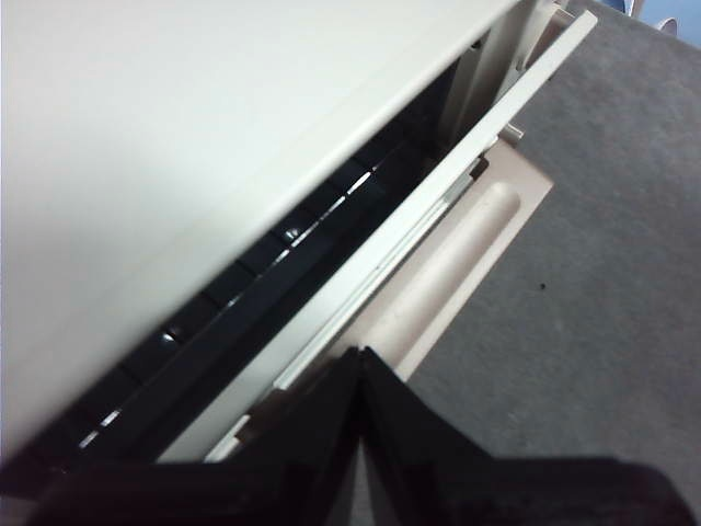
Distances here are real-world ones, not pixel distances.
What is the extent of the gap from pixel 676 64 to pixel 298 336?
1.708ft

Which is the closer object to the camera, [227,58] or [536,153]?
[227,58]

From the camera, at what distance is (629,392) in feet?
1.061

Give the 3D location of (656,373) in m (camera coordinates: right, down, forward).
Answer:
(0.197, 0.073, 0.331)

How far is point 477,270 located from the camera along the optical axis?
0.174 metres

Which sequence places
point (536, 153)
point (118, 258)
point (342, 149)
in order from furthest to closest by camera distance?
1. point (536, 153)
2. point (342, 149)
3. point (118, 258)

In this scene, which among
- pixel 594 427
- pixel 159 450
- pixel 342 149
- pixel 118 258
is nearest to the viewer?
pixel 118 258

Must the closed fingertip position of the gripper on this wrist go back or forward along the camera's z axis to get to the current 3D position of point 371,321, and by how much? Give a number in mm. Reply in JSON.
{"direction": "forward", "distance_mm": 30}

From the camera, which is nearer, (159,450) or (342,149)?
(342,149)

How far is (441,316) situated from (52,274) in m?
0.111

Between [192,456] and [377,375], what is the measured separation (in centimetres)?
4.6

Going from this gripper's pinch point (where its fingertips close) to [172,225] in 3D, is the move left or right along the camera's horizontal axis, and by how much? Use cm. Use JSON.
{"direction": "left", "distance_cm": 4.7}

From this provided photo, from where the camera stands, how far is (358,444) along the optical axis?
0.392ft

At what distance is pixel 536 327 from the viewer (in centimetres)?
33.8

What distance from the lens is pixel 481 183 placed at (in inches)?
7.29

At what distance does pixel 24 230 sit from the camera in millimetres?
119

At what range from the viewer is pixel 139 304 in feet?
0.375

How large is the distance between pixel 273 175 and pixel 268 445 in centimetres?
7.4

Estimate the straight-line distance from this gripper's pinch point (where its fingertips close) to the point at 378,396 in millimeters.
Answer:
22

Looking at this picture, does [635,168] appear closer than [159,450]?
No

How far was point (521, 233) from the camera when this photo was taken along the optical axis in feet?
1.221

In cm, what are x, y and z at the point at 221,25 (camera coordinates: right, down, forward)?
(-4.3, -7.5, 15.8)

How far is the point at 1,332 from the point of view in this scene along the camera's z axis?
107mm

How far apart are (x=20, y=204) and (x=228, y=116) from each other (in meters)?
0.057

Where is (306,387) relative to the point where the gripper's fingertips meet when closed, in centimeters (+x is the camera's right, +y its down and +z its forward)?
(-1.6, 0.5, 1.5)

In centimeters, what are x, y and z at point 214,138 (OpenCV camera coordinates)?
(-4.0, -3.4, 13.7)

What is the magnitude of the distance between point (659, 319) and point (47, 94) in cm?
37.4
